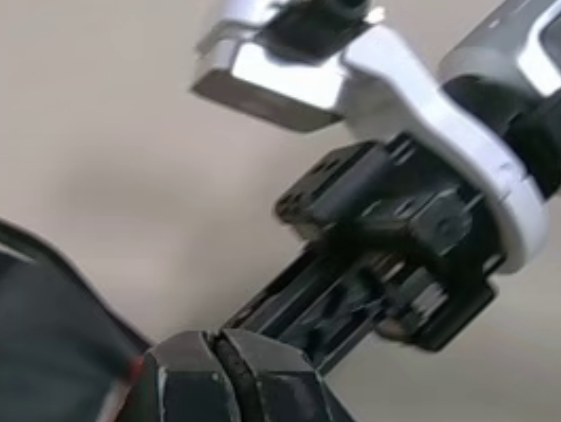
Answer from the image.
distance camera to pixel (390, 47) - 23.4 cm
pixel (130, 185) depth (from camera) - 35.4 cm
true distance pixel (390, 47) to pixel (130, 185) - 15.5 cm
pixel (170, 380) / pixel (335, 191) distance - 16.2 cm
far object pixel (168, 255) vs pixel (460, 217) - pixel (168, 255)
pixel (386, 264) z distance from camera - 24.0 cm
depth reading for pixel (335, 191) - 23.5 cm
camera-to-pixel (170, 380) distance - 7.5 cm
